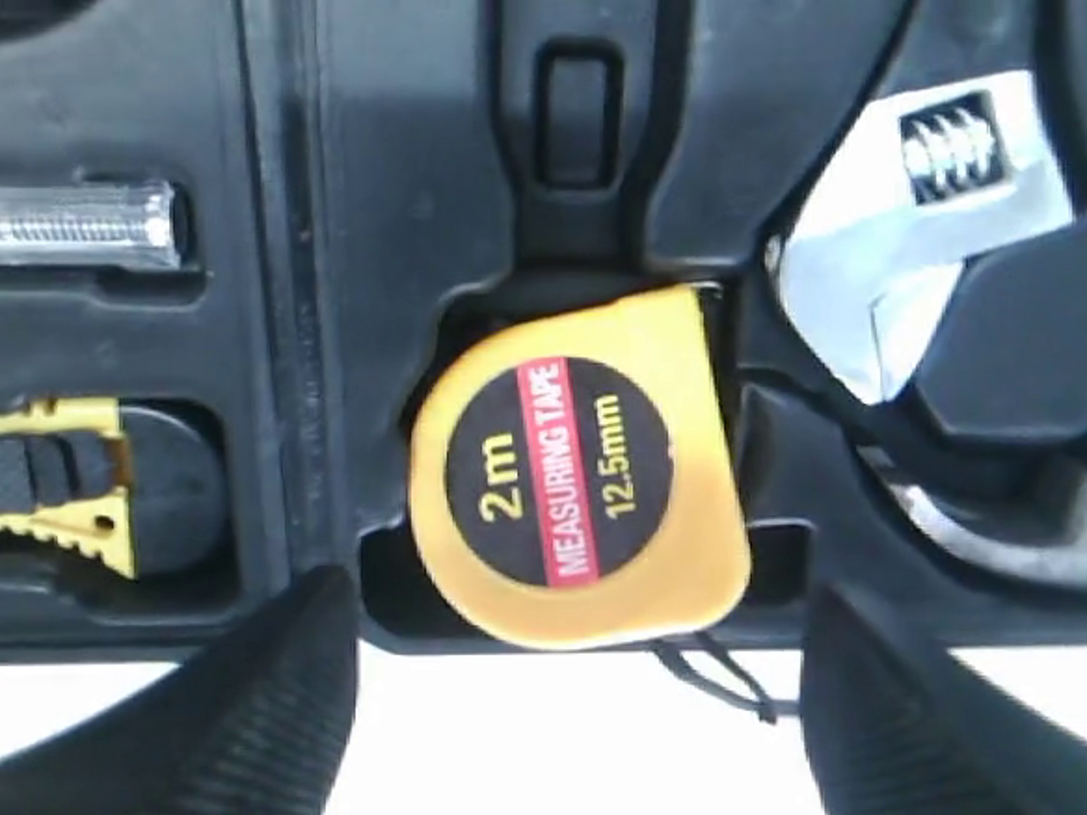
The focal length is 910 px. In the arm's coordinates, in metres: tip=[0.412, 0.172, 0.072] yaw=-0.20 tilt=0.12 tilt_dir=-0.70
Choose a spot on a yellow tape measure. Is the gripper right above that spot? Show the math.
Yellow tape measure: at (589, 436)
Going straight down, the gripper lands at: (534, 484)
Offset right in the picture ≈ 0.009 m
Offset up in the picture ≈ 0.009 m
Picture right, in the arm's axes = (cos(yaw), sin(yaw)) = (cos(-0.20), sin(-0.20)) = (0.980, -0.199)
Picture up, in the arm's axes = (-sin(yaw), cos(yaw)) = (0.199, 0.980)
Move = offset right × picture right + offset up × picture up = 0.009 × (0.980, -0.199) + 0.009 × (0.199, 0.980) = (0.011, 0.007) m
Target = tip + move = (0.412, 0.172) + (0.011, 0.007) = (0.423, 0.179) m
Distance to move = √(0.011² + 0.007²) = 0.013 m
Lined up (within 0.02 m)? 0.013 < 0.02, so yes
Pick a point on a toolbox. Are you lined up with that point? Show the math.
Toolbox: at (270, 231)
Going straight down, the gripper lands at: (534, 484)
Offset right in the picture ≈ -0.044 m
Offset up in the picture ≈ 0.044 m
Picture right, in the arm's axes = (cos(yaw), sin(yaw)) = (cos(-0.20), sin(-0.20)) = (0.980, -0.199)
Picture up, in the arm's axes = (-sin(yaw), cos(yaw)) = (0.199, 0.980)
Move = offset right × picture right + offset up × picture up = -0.044 × (0.980, -0.199) + 0.044 × (0.199, 0.980) = (-0.034, 0.052) m
Target = tip + move = (0.412, 0.172) + (-0.034, 0.052) = (0.378, 0.224) m
Distance to move = √((-0.034)² + 0.052²) = 0.062 m
Lined up (within 0.02 m)? 0.062 ≥ 0.02, so no
